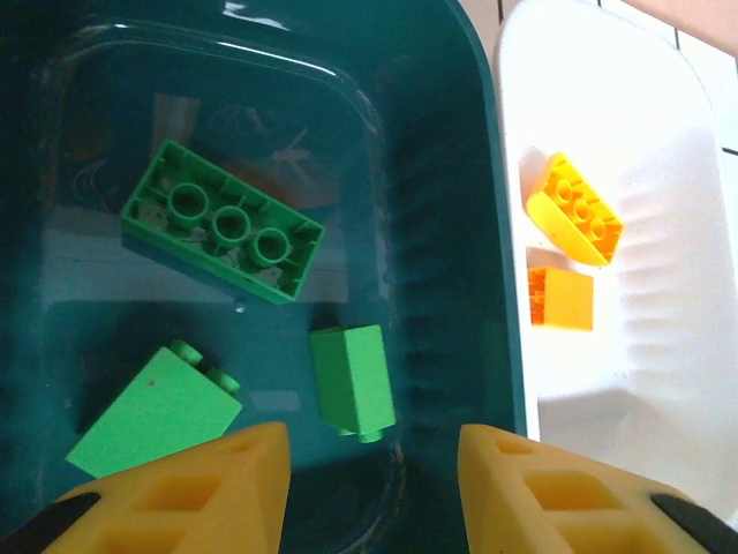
If someone crossed the green brick seen at (170, 410) over to the gripper's opposite side, would it move left or right as seen by the camera? Answer in JSON.
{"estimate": "right"}
If the next step is backing off from the green lego seen at (188, 208), which way, left or right in the camera image, should the gripper head? Answer in JSON.
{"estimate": "right"}
Which half of the frame is the worse place to drop a tool that must not touch the green brick seen at (170, 410), right or left? Answer in JSON.
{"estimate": "left"}
Would a line sliding down from the top of the photo reach the green lego seen at (188, 208) before the green brick seen at (170, 410)? Answer in JSON.
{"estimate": "yes"}
